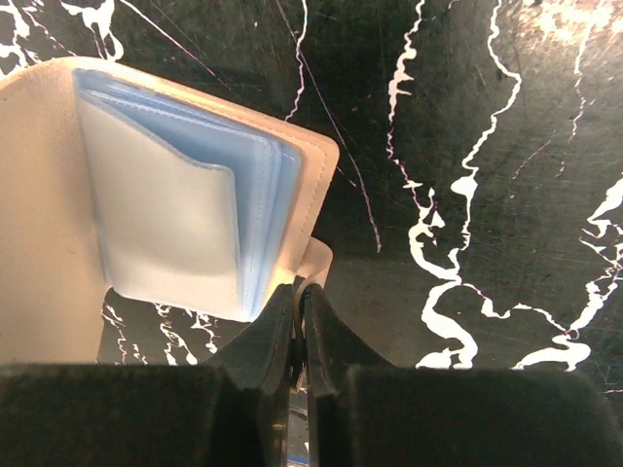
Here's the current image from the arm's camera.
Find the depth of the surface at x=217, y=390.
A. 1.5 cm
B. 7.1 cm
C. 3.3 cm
C.
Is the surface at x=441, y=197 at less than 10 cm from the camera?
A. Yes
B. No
B.
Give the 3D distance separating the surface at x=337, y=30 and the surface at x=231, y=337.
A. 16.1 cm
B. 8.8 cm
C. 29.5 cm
A.
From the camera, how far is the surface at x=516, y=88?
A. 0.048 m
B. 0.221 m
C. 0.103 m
C.
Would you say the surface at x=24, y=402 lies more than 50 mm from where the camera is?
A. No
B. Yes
A.
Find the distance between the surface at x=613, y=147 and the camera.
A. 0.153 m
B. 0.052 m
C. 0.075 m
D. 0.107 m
D.
